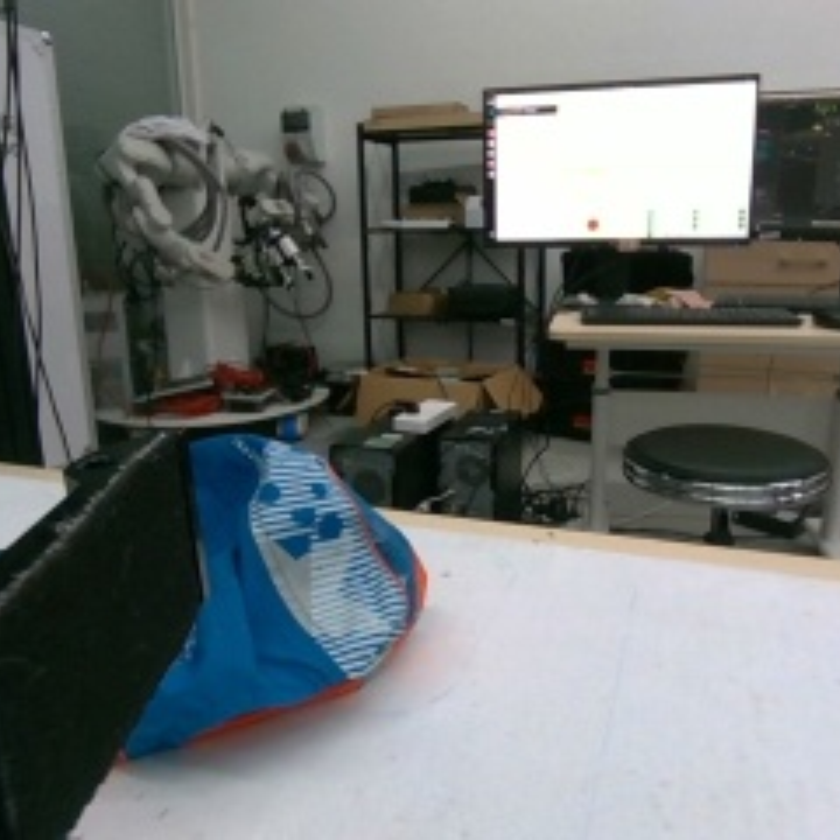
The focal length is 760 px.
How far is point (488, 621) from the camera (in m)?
0.41
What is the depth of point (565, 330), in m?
1.50
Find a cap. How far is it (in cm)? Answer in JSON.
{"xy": [281, 579], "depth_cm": 32.6}
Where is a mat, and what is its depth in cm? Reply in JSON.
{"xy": [631, 698], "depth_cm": 34.6}
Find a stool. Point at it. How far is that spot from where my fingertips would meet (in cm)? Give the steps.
Where the fingertips would meet: at (523, 477), depth ≈ 11.2 cm
Stool: at (726, 463), depth ≈ 116.9 cm
Forward = object depth - fingertip depth = 116.9 - 11.2 = 105.7 cm
Right of the fingertips ≈ 39.9 cm
Down from the fingertips ≈ 5.7 cm
Distance = sqrt(forward^2 + right^2 + down^2) = sqrt(105.7^2 + 39.9^2 + 5.7^2) = 113.1 cm
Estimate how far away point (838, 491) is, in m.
1.85
